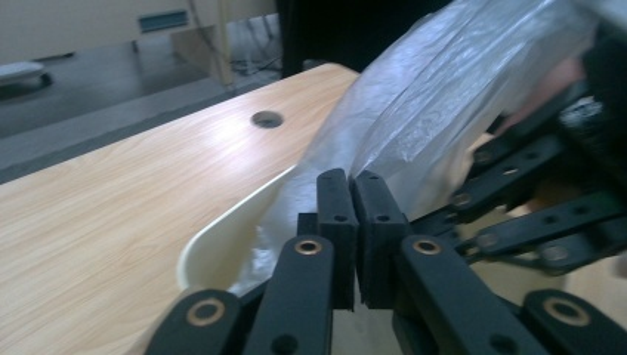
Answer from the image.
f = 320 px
Find the distance between the surface at (138, 19) and the camera. Measure in inches. Tell me briefly. Roughly 50.0 inches.
Can you tell how far the surface at (266, 164) is from the camera? Measure in inches. Tell me briefly. About 16.6 inches from the camera.
Can you measure the surface at (59, 317) to the surface at (138, 19)? Measure in inches. Tell me briefly. ~53.0 inches
how far away is the surface at (58, 197) from the camera in this shot
Measure in inches. Tell me briefly. That's 13.7 inches.
